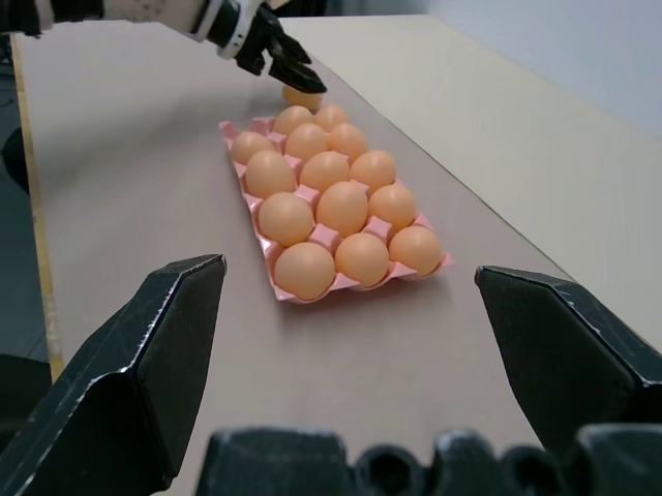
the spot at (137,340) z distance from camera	6.1 cm
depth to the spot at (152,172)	37.4 cm
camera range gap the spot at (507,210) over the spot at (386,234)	9.1 cm
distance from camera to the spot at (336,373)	24.8 cm
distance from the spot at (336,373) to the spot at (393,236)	11.9 cm
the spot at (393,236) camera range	31.7 cm
